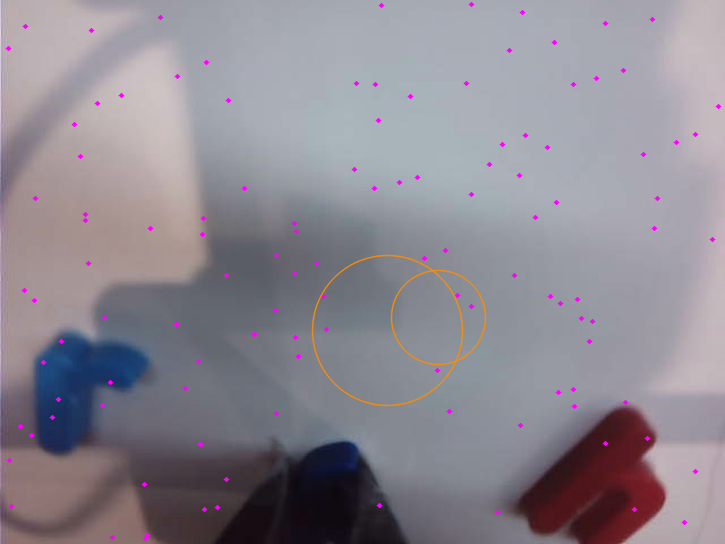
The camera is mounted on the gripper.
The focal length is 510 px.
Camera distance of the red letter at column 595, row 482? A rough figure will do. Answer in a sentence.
The camera is 10 cm from the red letter at column 595, row 482.

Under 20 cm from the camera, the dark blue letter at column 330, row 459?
Yes

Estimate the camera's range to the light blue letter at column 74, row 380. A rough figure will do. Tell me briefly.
Estimated at 8 cm.

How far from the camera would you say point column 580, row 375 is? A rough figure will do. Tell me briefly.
Depth: 9 cm.

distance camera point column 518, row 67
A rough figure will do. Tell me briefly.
Looks like 7 cm.

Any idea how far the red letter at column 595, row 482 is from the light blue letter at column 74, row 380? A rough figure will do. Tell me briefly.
9 cm or so.

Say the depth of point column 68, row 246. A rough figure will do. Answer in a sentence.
I'd say 8 cm.

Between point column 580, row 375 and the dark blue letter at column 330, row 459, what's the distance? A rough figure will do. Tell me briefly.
5 cm or so.

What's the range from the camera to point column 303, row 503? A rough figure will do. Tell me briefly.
Approximately 10 cm.

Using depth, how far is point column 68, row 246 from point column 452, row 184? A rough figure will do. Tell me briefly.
Around 6 cm, point to point.

